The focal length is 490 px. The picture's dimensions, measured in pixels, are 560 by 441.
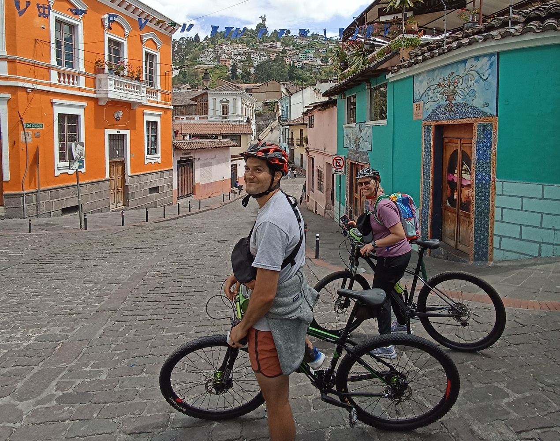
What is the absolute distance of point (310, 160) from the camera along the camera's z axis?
2583 cm

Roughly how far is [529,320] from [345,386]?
3.03 meters

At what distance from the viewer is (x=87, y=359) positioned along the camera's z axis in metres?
4.80

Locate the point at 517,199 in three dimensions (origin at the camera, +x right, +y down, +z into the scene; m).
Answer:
(4.02, -0.36, 8.31)

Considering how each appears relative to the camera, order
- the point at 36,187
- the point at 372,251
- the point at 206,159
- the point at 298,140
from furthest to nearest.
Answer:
the point at 298,140
the point at 206,159
the point at 36,187
the point at 372,251

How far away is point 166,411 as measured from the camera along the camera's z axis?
3.70 meters

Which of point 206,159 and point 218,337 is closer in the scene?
point 218,337

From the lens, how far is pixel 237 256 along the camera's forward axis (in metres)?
2.79

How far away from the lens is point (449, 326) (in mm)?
4746

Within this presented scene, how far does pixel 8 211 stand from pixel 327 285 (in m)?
14.3

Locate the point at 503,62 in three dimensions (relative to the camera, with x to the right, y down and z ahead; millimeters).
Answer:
(3816, -2688, 8352)

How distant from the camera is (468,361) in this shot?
4.33 meters

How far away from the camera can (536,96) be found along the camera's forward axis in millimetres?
8062

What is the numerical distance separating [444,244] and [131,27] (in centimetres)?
1814

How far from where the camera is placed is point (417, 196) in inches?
436

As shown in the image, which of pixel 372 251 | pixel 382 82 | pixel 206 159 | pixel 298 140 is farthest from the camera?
pixel 298 140

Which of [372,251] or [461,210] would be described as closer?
[372,251]

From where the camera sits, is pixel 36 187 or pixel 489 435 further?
pixel 36 187

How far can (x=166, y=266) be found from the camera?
31.0ft

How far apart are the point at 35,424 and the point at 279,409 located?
6.48ft

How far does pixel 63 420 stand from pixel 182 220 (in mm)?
16442

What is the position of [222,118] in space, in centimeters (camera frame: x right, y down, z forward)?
(-693, -1239, 5944)

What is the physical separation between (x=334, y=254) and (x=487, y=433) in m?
8.04
